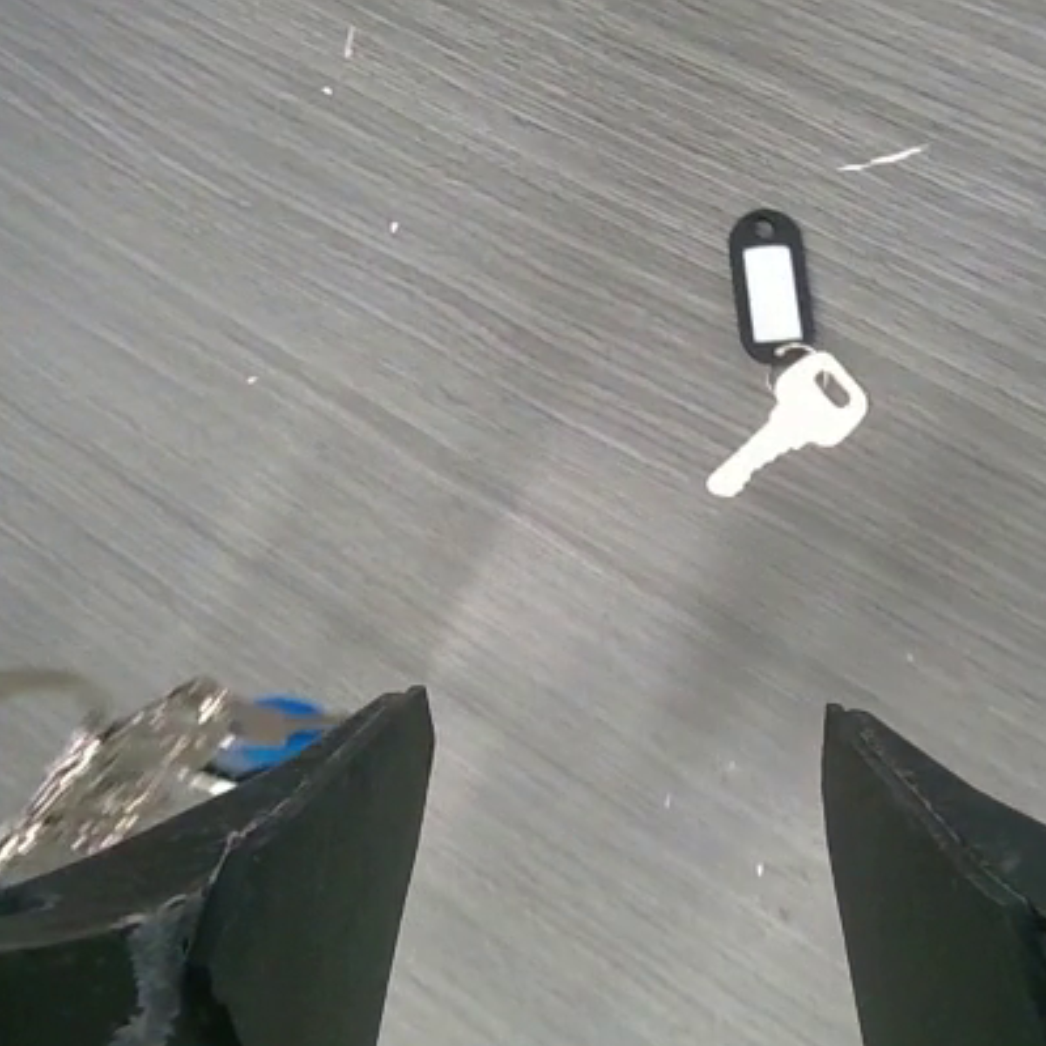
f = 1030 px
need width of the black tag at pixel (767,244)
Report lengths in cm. 2.1
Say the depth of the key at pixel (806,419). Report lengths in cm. 30.4
